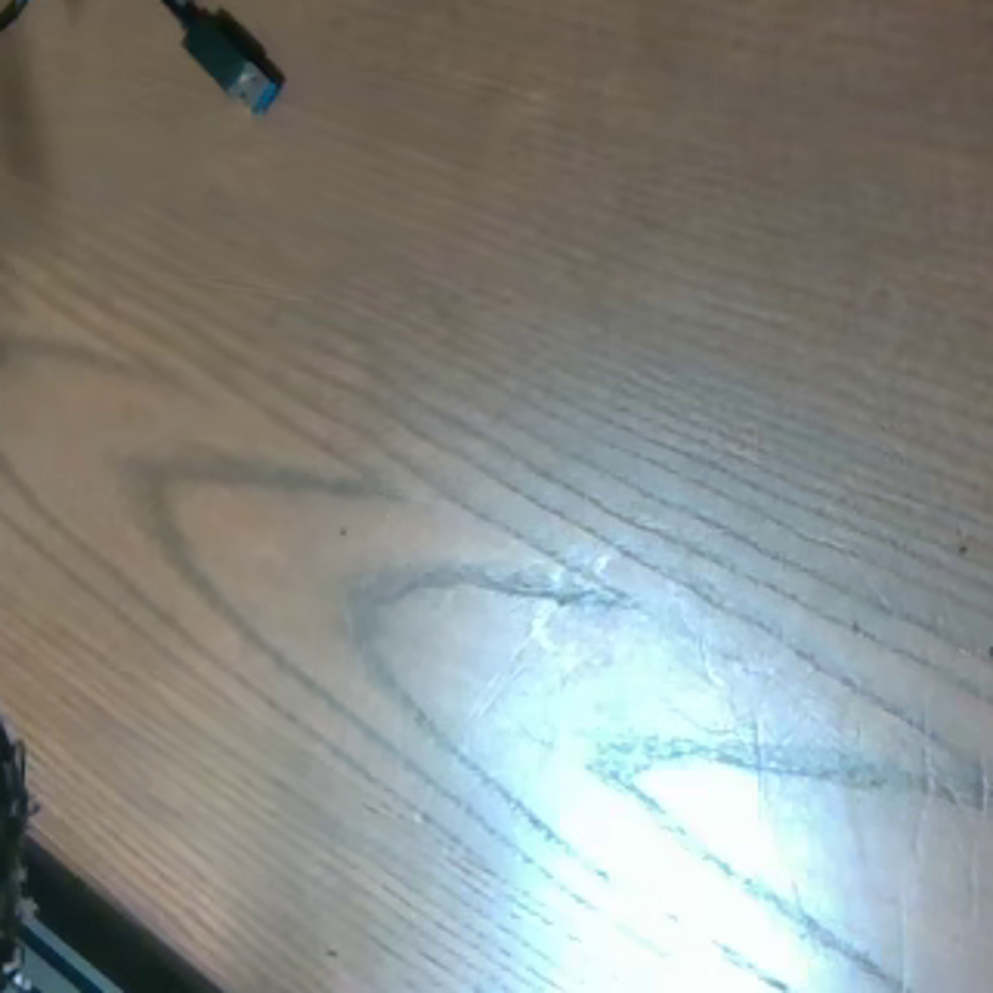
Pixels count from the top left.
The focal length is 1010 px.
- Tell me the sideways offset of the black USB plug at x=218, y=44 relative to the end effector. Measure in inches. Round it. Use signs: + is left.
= +4
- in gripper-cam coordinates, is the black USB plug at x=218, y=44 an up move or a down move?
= up
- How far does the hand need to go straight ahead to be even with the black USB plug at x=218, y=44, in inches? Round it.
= 11
